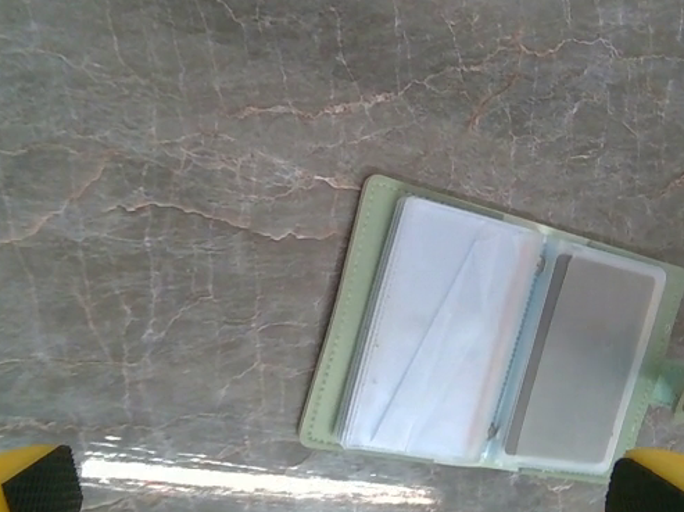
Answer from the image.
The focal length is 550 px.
Seen from the wrist camera, if the arm fetches the grey credit card at (x=586, y=368) and brings it back to the gripper's starting point, is the trip out a move to the left? no
To close the gap between the grey credit card at (x=586, y=368) and the pale mint-green bifold by moving only the pale mint-green bifold, which way should the arm slide it in the image, right or left? right
